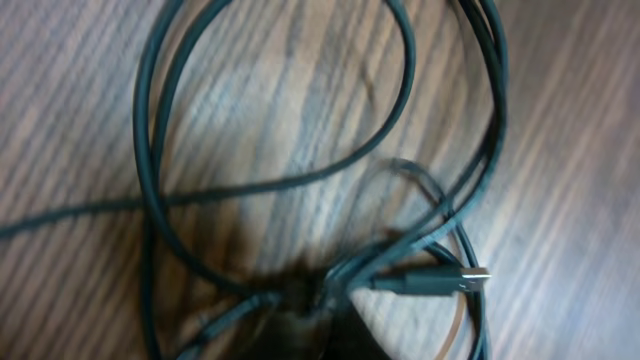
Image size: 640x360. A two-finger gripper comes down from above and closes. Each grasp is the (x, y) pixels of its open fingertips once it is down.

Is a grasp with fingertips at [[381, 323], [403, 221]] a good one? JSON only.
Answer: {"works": false, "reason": "slips"}

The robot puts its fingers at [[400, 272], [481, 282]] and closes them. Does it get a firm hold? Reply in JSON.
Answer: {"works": false, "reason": "slips"}

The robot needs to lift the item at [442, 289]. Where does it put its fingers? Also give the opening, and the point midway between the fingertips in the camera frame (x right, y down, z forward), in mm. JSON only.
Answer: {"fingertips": [[427, 316], [429, 241]], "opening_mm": 33, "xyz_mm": [46, 42, 140]}

